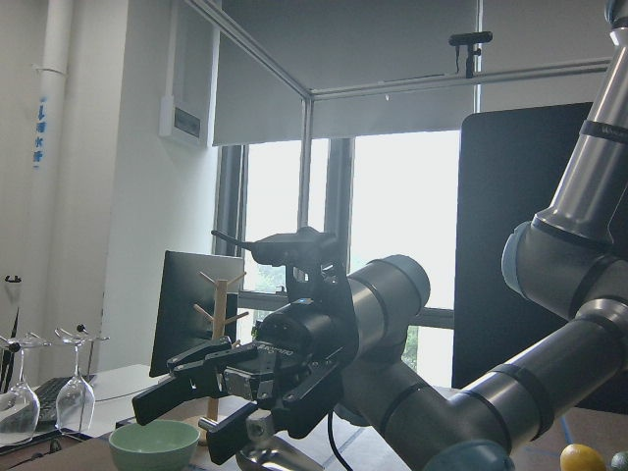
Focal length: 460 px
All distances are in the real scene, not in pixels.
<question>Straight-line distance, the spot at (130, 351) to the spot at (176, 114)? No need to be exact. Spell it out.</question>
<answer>five feet</answer>
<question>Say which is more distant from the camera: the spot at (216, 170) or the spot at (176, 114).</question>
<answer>the spot at (216, 170)</answer>
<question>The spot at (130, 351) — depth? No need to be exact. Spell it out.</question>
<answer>nine feet</answer>
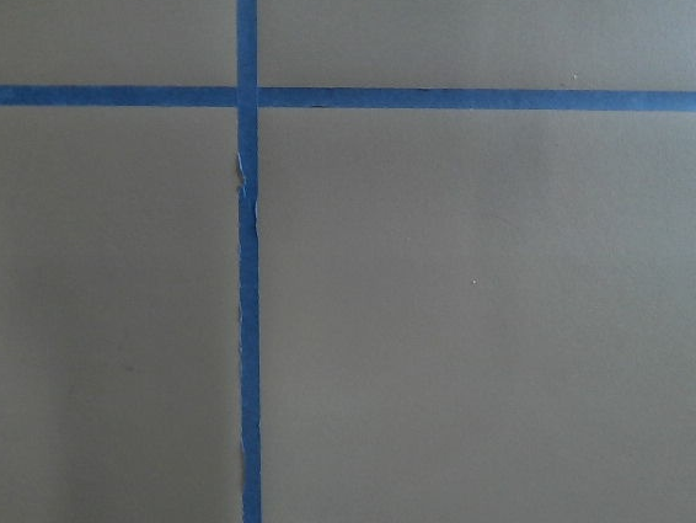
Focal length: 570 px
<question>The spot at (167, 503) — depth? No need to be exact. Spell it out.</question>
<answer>one foot</answer>
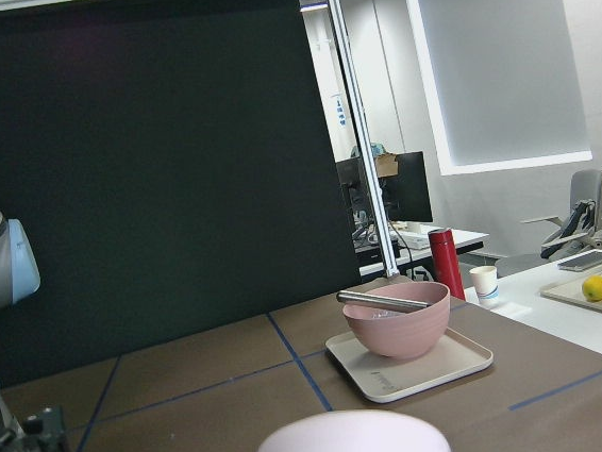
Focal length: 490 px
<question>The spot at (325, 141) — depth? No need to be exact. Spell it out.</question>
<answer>five feet</answer>
